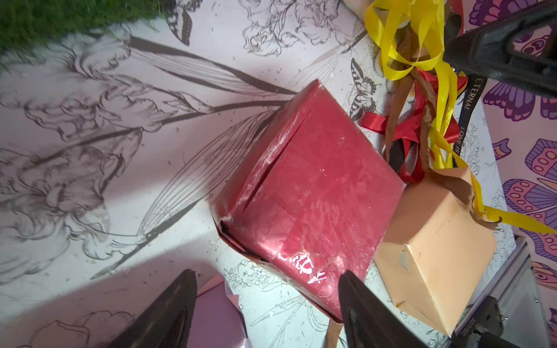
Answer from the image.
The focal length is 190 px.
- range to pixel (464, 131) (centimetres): 38.8
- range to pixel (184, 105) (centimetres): 19.3
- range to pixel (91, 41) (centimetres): 16.6
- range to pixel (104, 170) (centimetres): 16.5
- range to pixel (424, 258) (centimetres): 22.1
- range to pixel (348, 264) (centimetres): 16.1
